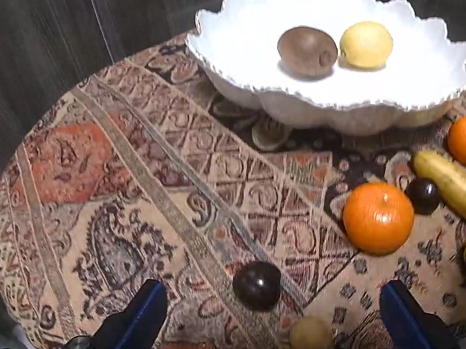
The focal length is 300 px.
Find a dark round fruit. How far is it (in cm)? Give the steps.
Position in the image: (256, 285)
Endpoints: (253, 311), (260, 260)
Size in the image = sqrt((260 - 253)^2 + (311 - 260)^2) = 51 px
Actual size ≈ 2.9 cm
Distance = focal length * actual size / size in the image = 300 * 2.9 / 51 = 17.1 cm
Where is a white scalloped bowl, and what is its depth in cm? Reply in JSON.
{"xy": [434, 74], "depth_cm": 27.3}
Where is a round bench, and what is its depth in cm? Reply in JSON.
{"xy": [90, 181], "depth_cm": 23.0}
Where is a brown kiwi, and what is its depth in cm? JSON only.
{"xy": [306, 51], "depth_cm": 26.1}
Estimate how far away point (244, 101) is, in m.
0.226
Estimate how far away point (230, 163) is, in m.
0.238
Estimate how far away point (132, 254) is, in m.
0.191
